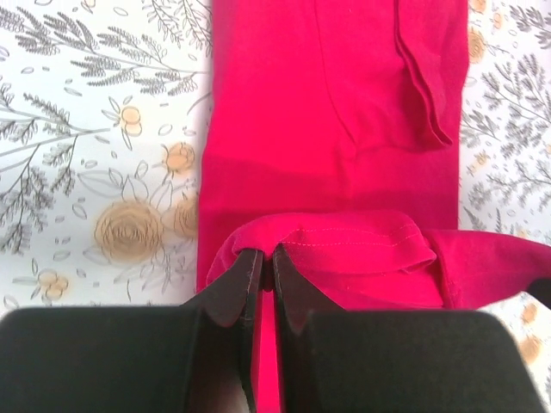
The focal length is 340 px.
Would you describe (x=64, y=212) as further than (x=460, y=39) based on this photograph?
No

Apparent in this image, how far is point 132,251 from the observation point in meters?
0.209

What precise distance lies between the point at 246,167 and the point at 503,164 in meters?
0.256

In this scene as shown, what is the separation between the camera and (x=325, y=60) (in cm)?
23.5

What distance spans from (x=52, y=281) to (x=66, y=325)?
0.646 feet

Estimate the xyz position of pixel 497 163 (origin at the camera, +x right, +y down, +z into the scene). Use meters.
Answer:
(0.215, -0.044, 0.314)

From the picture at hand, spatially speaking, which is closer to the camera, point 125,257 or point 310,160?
point 125,257

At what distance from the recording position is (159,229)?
214 mm

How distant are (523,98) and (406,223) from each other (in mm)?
249

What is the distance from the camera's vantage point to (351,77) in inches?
9.54

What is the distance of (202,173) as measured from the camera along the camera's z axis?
21.5 cm

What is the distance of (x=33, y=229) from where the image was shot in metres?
0.190

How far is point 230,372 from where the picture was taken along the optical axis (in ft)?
0.208

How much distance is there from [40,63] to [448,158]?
30.2 centimetres

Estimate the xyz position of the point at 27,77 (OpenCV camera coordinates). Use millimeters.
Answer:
(-134, -74, 185)

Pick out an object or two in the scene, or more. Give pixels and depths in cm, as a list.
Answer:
- red t-shirt [331,129]: 23.9 cm

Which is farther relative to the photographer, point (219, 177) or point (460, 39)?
point (460, 39)

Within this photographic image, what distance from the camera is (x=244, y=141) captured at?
21.9 cm
